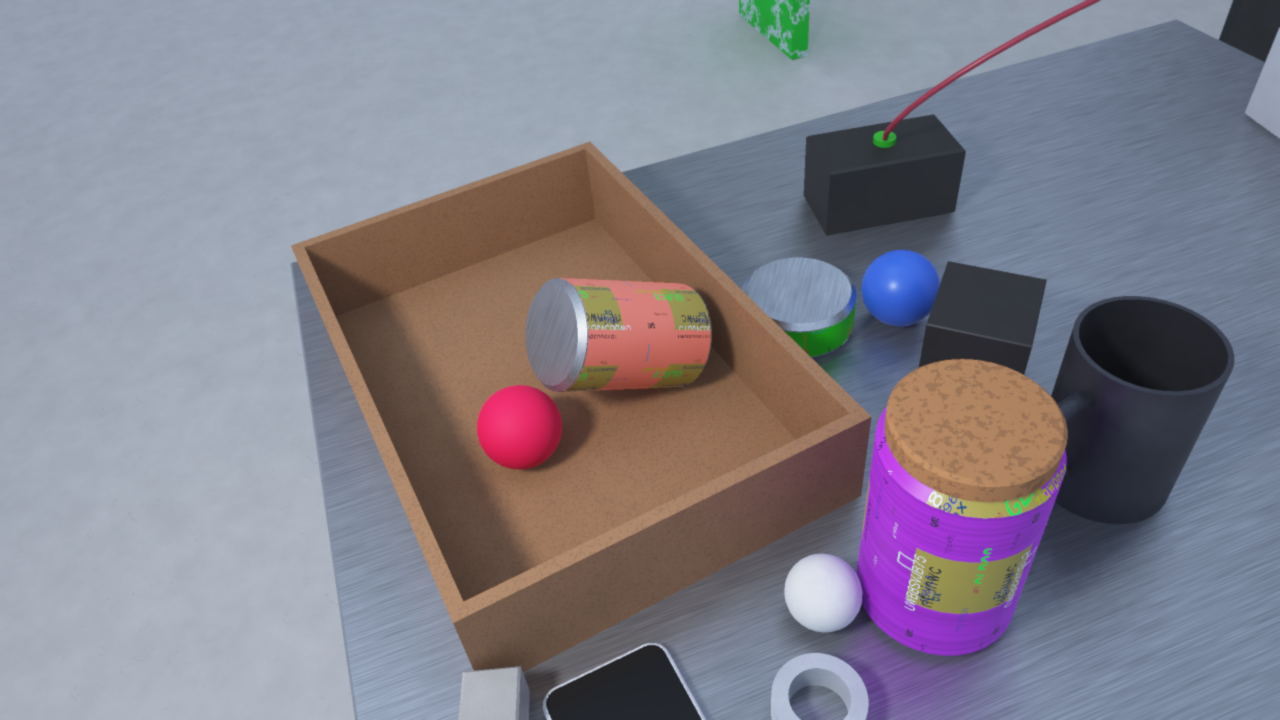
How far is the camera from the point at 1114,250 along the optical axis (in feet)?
2.420

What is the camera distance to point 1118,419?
49.9cm

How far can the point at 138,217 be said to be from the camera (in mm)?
2065

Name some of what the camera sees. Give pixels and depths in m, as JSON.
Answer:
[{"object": "ball", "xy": [900, 287], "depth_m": 0.656}, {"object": "box", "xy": [983, 317], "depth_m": 0.587}]

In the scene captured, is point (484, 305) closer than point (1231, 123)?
Yes

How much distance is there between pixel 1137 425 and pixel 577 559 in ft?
1.019

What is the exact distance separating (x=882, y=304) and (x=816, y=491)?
0.179 meters

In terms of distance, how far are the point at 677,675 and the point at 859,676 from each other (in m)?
0.097

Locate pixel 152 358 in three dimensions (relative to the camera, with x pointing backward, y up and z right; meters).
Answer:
(-1.704, 0.003, -0.908)

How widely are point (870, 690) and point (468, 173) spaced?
1773 mm

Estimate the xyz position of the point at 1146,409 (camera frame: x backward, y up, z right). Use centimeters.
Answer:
(-48.7, -2.6, 26.9)

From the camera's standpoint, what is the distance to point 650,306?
602mm

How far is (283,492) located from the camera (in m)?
1.440

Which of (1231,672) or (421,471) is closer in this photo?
(1231,672)

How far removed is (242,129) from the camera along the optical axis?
232.6 centimetres

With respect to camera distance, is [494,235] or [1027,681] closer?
[1027,681]

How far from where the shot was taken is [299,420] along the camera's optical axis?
5.093 ft

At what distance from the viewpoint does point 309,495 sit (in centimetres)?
143.1
